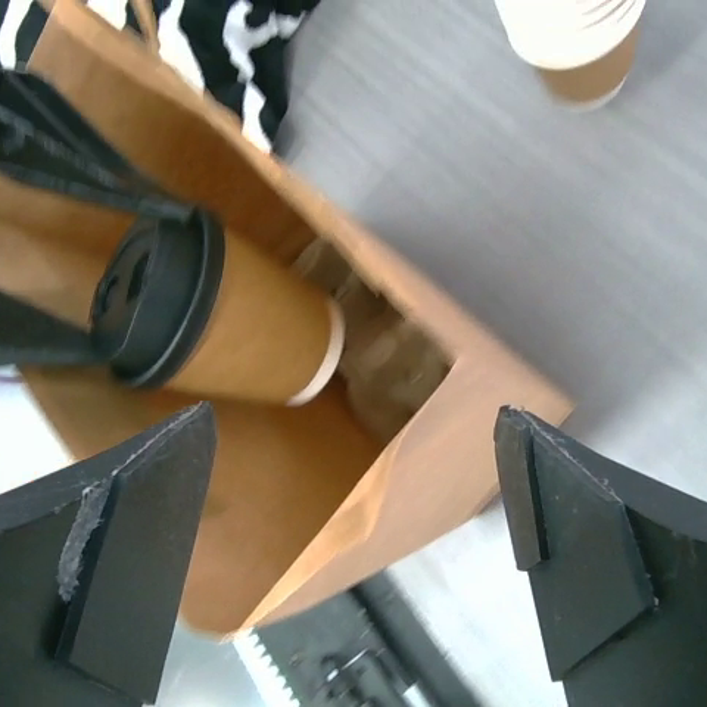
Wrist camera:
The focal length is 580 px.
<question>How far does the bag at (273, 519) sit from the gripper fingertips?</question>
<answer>roughly 13.6 centimeters</answer>
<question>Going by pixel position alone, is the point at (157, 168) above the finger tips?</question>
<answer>yes</answer>
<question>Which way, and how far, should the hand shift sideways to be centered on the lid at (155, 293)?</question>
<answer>left by 8.1 centimeters</answer>
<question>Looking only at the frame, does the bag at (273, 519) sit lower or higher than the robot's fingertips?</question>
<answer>lower</answer>
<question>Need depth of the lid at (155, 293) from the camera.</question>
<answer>roughly 22.7 centimeters</answer>
